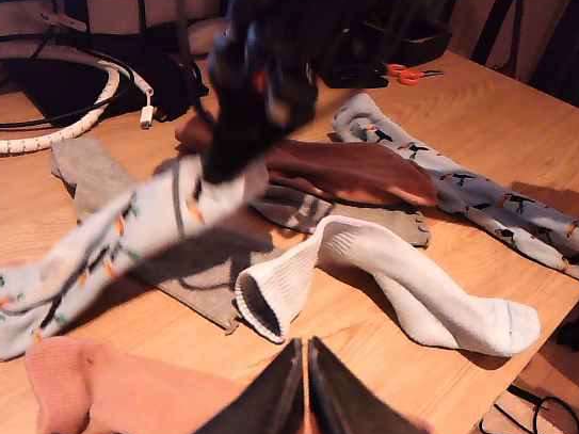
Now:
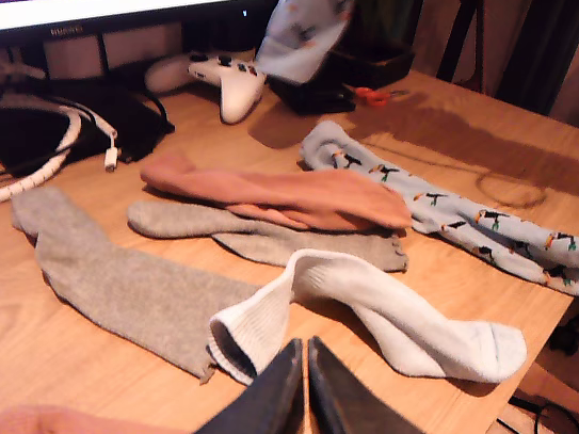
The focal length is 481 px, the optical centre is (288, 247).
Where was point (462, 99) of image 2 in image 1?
[496, 84]
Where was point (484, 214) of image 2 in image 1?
[509, 198]
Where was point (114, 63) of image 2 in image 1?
[152, 21]
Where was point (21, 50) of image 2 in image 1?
[65, 2]
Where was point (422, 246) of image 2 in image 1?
[445, 225]
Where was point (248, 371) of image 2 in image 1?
[271, 326]
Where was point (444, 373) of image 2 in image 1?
[457, 345]
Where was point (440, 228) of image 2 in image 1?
[465, 209]
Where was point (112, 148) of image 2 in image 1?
[148, 106]
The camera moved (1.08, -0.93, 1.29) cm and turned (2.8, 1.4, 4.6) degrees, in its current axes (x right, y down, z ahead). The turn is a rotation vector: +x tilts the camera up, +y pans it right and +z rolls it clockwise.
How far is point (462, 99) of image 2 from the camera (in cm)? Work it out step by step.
In image 1: (496, 84)
Lens distortion: small
Corrected for the turn = (496, 84) rotated by (-2.8, -1.4, -4.6) degrees = (467, 96)
Shift in x = 467 - 462 = 5 px, too small to triangulate
Depth: about 72.4 cm
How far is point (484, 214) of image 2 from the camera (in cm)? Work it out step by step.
In image 1: (509, 198)
Lens distortion: small
Corrected for the turn = (509, 198) rotated by (-2.8, -1.4, -4.6) degrees = (490, 205)
Shift in y = 205 - 214 = -9 px, too small to triangulate
Depth: about 42.9 cm
